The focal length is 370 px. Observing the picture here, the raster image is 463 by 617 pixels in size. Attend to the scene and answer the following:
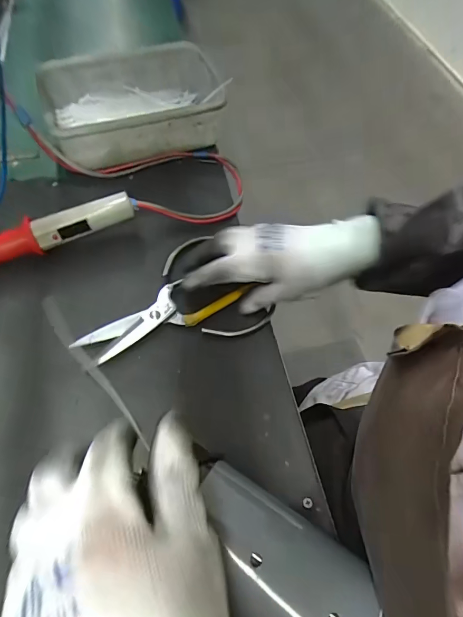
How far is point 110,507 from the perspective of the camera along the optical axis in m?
0.16

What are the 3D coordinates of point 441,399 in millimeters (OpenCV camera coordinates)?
(101, 44, 178)

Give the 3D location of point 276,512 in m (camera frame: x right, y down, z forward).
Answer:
(0.030, 0.137, 0.249)

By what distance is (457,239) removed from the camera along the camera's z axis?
32.5cm

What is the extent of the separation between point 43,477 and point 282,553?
0.488 ft

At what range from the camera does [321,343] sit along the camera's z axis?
3.854 ft

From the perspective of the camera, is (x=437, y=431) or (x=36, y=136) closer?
(x=437, y=431)

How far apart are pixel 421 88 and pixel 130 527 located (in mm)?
435

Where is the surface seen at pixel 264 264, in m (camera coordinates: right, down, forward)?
(0.030, -0.039, 0.336)

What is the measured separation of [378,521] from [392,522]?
1.9cm

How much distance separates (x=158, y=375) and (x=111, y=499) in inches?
7.44

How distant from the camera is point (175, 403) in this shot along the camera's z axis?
33.8 cm

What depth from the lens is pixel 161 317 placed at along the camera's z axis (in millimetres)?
370

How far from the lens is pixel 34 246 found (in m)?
0.39

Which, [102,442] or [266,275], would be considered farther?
[266,275]

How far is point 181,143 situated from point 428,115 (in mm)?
292

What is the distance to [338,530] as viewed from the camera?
11.58 inches

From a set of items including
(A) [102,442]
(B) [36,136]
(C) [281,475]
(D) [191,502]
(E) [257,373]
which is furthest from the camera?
(B) [36,136]

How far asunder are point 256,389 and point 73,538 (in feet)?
0.71

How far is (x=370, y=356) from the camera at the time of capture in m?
1.16

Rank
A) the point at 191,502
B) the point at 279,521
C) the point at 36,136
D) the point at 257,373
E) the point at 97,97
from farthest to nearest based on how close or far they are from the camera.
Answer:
the point at 97,97
the point at 36,136
the point at 257,373
the point at 279,521
the point at 191,502

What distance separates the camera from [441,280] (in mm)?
370

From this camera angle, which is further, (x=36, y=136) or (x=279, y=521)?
(x=36, y=136)
